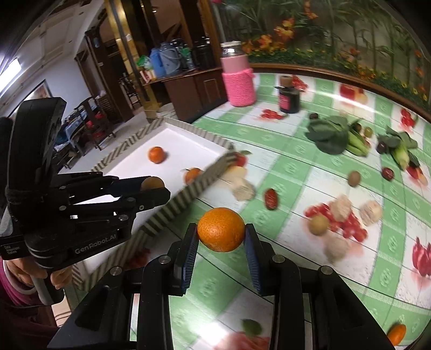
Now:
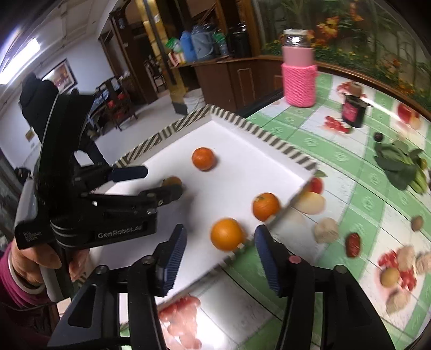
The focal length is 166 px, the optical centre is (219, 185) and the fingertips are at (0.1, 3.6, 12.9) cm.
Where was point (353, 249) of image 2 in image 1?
[269, 201]
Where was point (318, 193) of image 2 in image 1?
[241, 166]
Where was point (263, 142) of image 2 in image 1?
[199, 137]
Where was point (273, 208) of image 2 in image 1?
[194, 175]
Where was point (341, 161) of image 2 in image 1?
[267, 141]
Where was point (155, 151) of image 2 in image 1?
[124, 155]
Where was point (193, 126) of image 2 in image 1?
[153, 133]
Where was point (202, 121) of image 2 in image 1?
[159, 129]
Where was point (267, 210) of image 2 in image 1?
[190, 176]
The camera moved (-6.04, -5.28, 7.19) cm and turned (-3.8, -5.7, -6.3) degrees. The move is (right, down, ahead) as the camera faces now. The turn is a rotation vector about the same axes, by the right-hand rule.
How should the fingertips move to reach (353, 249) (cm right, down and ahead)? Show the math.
Same point in image 1: (269, 201)
Lens distortion: too large to triangulate
Depth: about 12.1 cm
Right of the camera: about 13.9 cm
Down from the camera: about 6.6 cm
Offset = (right, down, depth) - fingertips = (13.9, 6.6, 12.1) - (0.1, 3.6, 12.9) = (13.8, 3.0, -0.8) cm
Between the fingers? no
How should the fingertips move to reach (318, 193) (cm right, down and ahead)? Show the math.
Same point in image 1: (241, 166)
Lens distortion: too large to triangulate
Depth: about 18.5 cm
Right of the camera: about 12.6 cm
Down from the camera: about 1.0 cm
Offset = (right, down, depth) - fingertips = (12.6, 1.0, 18.5) - (0.1, 3.6, 12.9) = (12.5, -2.6, 5.6) cm
Between the fingers? no
